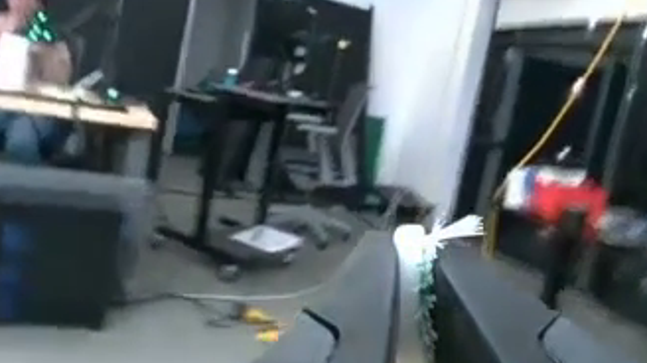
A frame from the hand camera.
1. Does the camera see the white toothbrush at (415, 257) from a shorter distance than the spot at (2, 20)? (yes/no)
Yes
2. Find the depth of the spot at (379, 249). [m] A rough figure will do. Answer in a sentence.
The distance from the camera to the spot at (379, 249) is 0.10 m.
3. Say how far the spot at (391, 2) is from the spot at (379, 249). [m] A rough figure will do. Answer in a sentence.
Measured point to point, the spot at (391, 2) and the spot at (379, 249) are 5.18 m apart.
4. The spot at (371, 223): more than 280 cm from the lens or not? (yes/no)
Yes
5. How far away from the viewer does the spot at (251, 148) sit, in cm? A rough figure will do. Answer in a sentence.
Looking through the camera, the spot at (251, 148) is about 413 cm away.
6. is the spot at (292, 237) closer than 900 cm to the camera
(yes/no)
Yes
